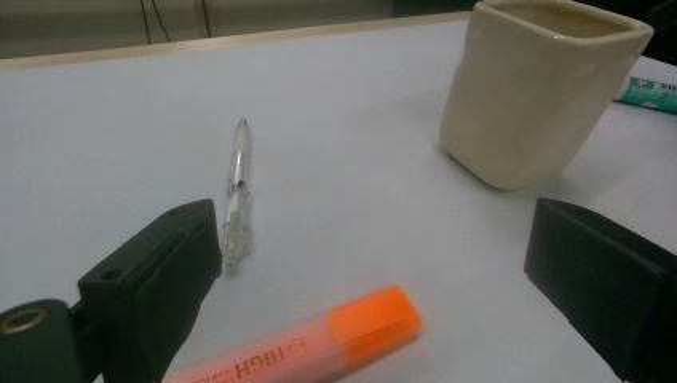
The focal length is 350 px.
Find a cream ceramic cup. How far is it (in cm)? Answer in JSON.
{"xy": [553, 51], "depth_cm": 17.8}
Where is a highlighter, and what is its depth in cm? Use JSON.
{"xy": [328, 345], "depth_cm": 14.6}
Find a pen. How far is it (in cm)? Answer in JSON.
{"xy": [235, 225], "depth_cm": 19.7}
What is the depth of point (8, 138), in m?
0.258
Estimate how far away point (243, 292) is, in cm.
17.7
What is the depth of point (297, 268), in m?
0.190
